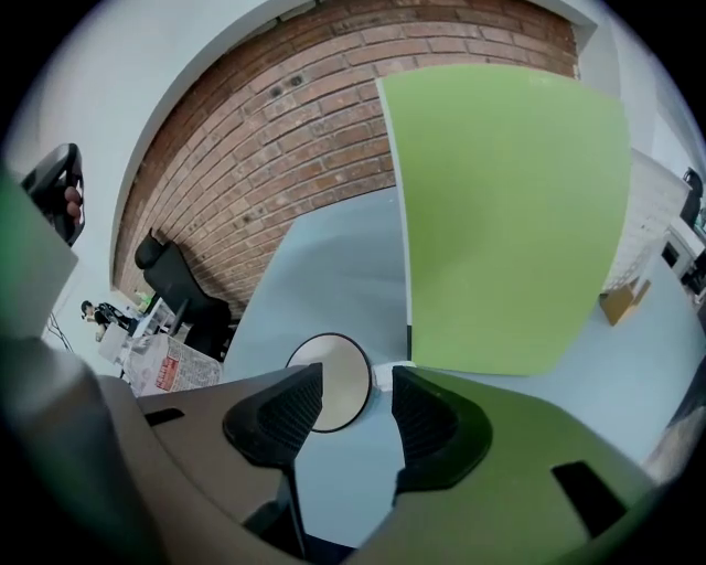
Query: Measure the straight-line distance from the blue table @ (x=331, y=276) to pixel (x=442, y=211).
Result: It comes to 274 millimetres.
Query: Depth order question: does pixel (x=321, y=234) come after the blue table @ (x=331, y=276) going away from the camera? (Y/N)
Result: Y.
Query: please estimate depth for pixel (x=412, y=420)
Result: Somewhere near 70 millimetres.
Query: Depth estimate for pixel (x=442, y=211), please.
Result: Pixel (x=442, y=211) sits about 83 millimetres away.
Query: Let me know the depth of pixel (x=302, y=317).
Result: Depth: 293 millimetres.
